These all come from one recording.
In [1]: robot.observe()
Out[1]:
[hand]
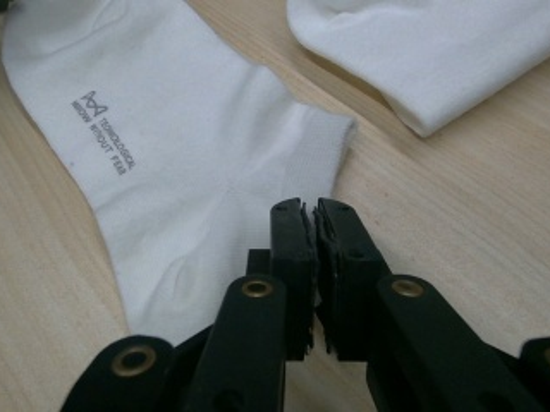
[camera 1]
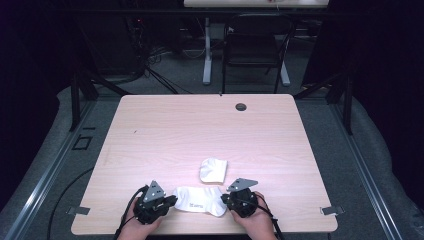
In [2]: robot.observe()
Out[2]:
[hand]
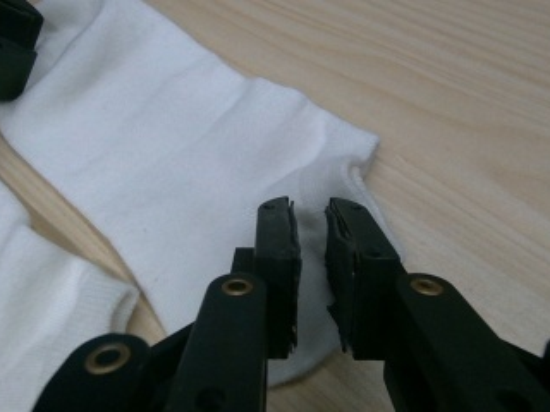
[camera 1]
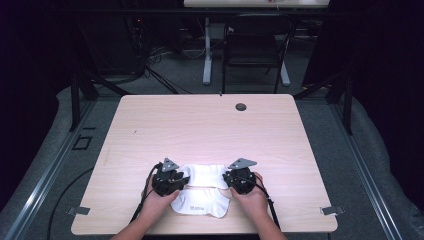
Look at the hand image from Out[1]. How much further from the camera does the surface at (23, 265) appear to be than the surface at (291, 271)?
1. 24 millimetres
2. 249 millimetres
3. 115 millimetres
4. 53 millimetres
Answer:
4.
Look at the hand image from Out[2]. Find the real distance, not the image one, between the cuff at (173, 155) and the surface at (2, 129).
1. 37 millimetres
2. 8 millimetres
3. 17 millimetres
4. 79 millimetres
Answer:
4.
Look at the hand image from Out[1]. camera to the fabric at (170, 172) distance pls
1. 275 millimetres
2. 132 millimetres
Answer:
2.
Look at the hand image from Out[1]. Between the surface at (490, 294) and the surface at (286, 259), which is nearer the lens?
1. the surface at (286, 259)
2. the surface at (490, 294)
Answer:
1.
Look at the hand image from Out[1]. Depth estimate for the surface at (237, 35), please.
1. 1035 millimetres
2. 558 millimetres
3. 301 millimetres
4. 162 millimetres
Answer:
4.
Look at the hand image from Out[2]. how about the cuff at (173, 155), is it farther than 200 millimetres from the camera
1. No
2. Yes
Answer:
1.
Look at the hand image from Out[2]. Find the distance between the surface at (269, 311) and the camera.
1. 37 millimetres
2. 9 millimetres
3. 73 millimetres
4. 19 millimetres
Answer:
3.
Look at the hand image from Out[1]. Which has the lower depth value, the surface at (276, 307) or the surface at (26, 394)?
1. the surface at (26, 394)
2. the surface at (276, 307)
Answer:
2.
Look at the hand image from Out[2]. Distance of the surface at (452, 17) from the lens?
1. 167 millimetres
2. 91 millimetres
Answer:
1.
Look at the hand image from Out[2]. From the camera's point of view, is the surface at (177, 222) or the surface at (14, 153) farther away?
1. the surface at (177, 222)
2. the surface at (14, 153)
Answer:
2.
